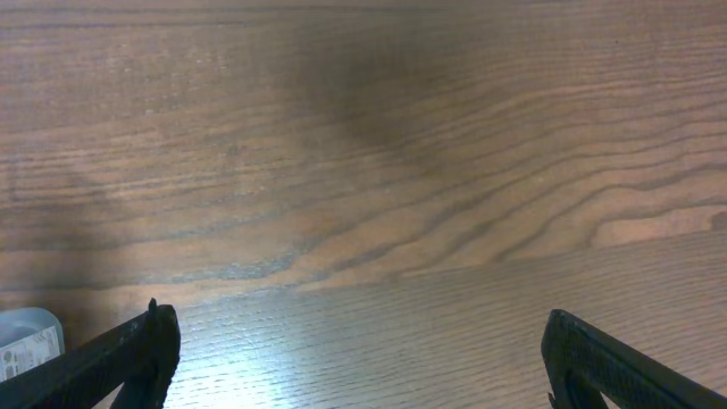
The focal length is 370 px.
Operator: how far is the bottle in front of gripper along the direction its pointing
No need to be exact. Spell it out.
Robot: Ten centimetres.
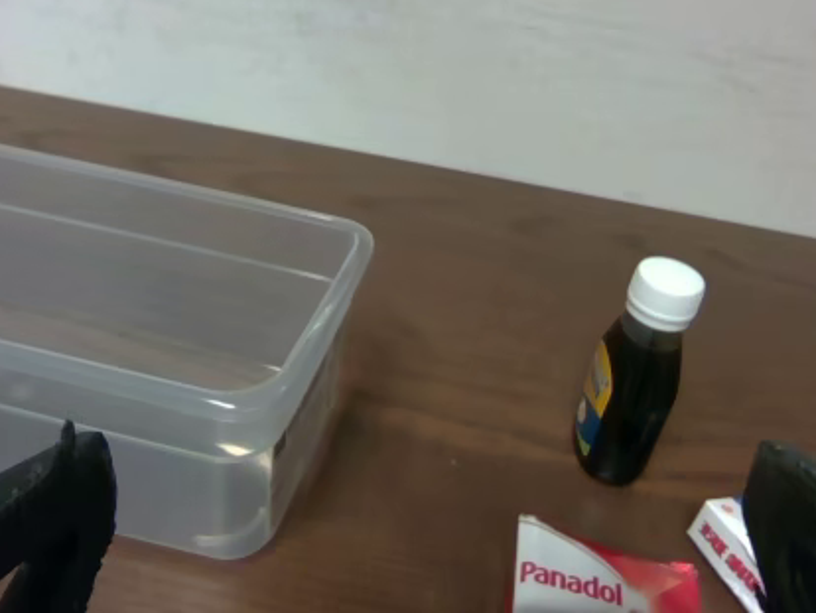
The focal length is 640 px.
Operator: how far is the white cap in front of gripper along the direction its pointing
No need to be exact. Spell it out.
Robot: Seventeen centimetres.
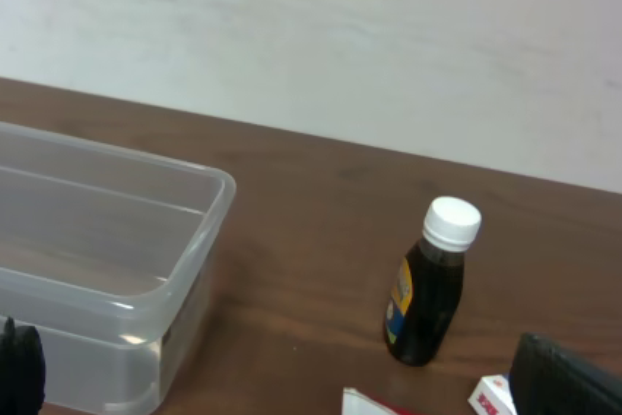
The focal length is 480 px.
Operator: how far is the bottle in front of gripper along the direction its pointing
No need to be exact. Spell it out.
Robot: Seventeen centimetres.
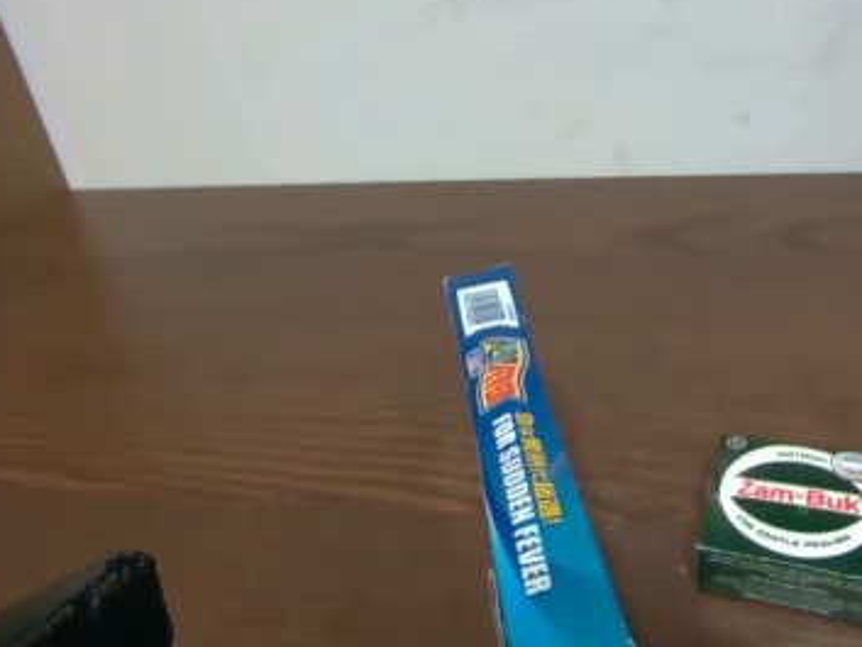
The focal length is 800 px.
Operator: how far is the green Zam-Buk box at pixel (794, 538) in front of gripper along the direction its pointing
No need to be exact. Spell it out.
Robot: Fourteen centimetres.
